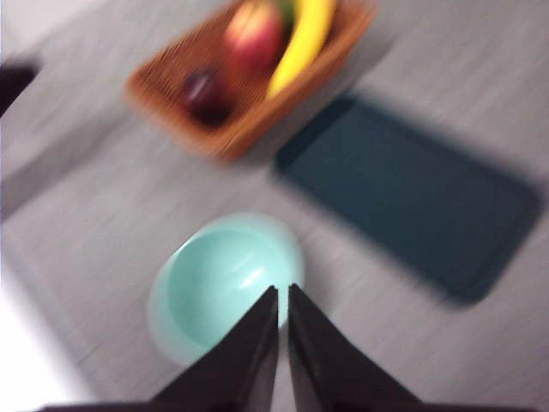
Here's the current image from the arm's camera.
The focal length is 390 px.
**Question:** What's the physical length of the tray at pixel column 413, row 193?
**Answer:** 272 millimeters, roughly.

**Question:** Of the teal bowl at pixel column 225, row 286 and the plum at pixel column 203, row 89, which lies nearer to the camera?
**Answer:** The nearer one is the teal bowl.

**Question:** Tell me the distance between the tray at pixel column 413, row 193 and the teal bowl at pixel column 225, row 286.
**Answer:** Roughly 221 millimeters.

